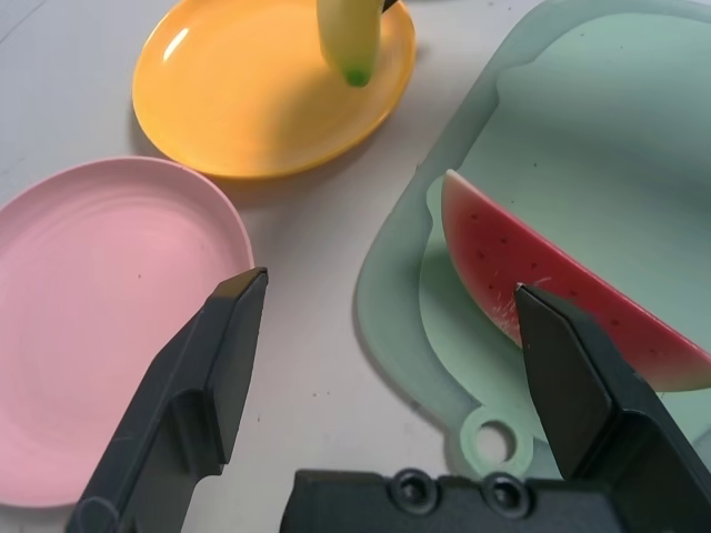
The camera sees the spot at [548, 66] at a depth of 10.7in.
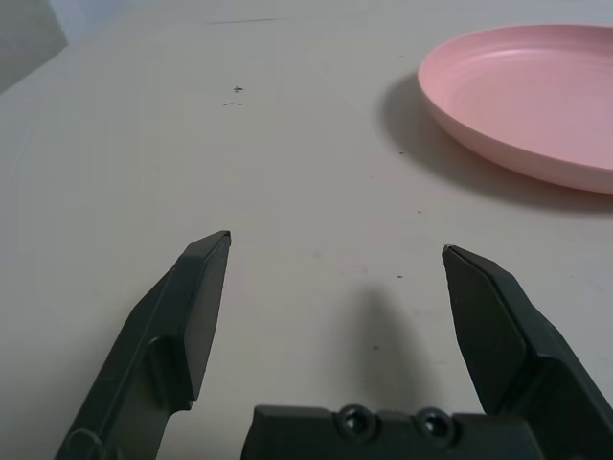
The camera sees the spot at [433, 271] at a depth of 6.7in.
